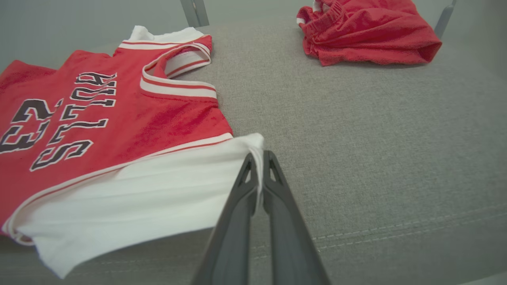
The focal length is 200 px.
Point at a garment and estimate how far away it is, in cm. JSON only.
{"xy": [375, 31], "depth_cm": 23.0}
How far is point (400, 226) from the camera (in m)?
0.136
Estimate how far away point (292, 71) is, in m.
0.245
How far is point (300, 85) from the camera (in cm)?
22.6
